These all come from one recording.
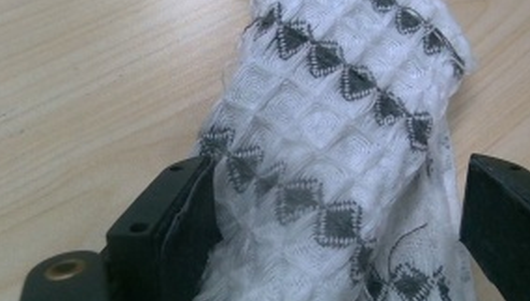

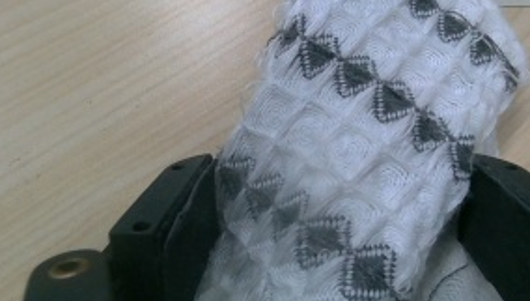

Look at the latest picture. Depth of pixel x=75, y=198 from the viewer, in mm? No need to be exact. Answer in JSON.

{"result_mm": 128}

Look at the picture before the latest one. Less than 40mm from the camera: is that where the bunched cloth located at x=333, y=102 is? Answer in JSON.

{"result": false}

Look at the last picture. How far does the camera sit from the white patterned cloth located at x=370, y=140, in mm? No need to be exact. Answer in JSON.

{"result_mm": 84}

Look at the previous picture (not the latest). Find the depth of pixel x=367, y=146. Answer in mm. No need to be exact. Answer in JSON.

{"result_mm": 87}

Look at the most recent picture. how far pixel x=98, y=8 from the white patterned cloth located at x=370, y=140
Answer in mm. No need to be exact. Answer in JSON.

{"result_mm": 141}

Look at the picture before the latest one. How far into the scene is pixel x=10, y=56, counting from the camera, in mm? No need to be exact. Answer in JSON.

{"result_mm": 164}

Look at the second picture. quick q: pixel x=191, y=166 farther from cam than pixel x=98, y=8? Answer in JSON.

{"result": false}

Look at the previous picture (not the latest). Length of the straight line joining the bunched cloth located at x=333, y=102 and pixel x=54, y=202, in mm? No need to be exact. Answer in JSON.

{"result_mm": 92}

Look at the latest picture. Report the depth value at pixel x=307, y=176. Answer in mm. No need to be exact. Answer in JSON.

{"result_mm": 85}

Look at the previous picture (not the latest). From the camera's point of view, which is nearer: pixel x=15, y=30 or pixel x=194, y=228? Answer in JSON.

{"result": "pixel x=194, y=228"}

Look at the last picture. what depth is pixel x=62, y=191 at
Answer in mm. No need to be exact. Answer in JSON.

{"result_mm": 130}

